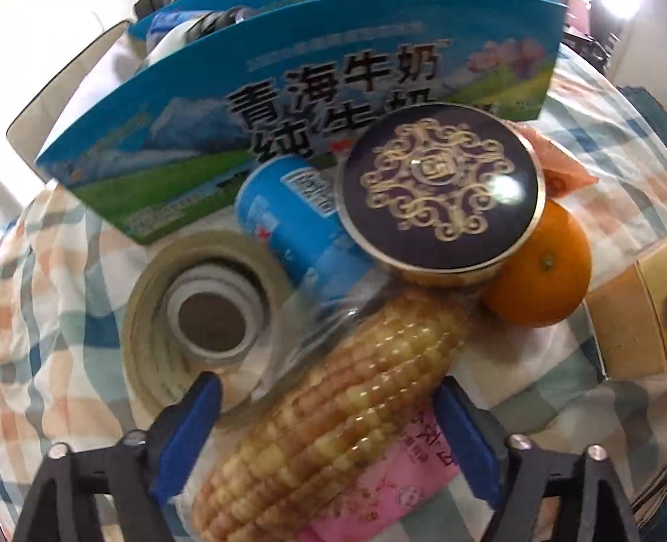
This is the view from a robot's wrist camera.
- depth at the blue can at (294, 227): 4.7 inches
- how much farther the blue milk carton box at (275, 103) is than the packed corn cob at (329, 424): 2.0 inches
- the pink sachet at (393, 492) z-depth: 3.9 inches
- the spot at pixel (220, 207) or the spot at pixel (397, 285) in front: The spot at pixel (397, 285)
